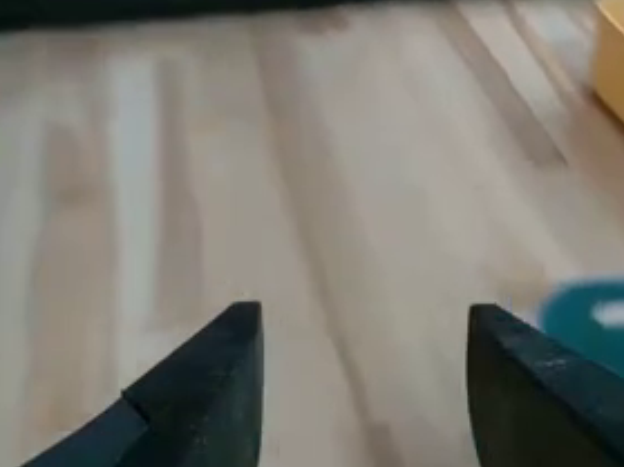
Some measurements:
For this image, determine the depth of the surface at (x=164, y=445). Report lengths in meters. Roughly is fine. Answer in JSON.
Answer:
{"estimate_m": 0.07}
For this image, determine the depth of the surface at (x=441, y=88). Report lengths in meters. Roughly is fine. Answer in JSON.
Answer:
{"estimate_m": 0.48}
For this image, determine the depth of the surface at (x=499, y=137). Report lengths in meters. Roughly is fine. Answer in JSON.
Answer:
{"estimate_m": 0.45}
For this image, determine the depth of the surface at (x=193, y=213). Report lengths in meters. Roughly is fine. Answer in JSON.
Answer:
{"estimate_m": 0.39}
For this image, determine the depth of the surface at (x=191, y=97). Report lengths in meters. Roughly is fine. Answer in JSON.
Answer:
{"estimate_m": 0.47}
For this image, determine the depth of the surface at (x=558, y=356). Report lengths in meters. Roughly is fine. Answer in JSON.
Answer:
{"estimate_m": 0.09}
